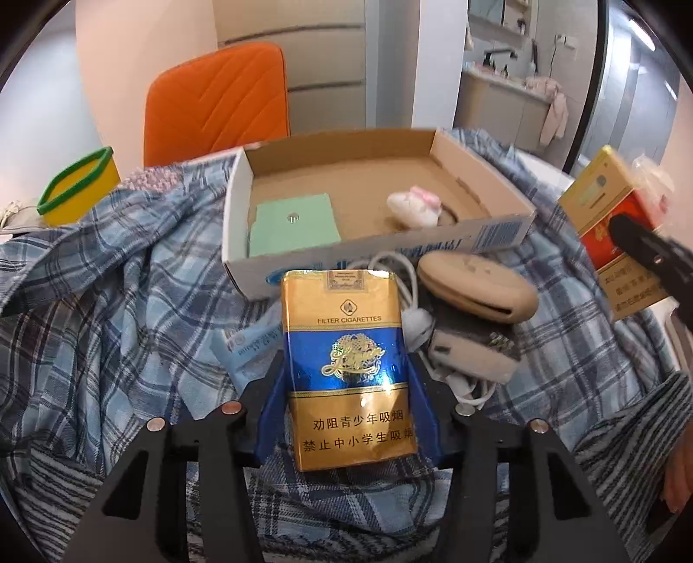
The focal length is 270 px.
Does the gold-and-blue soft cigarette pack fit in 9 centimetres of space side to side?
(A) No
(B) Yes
B
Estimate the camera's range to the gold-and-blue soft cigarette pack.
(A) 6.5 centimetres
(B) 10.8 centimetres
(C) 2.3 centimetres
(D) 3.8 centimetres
B
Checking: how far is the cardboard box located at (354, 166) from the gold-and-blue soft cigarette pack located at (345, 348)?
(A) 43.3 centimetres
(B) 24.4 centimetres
B
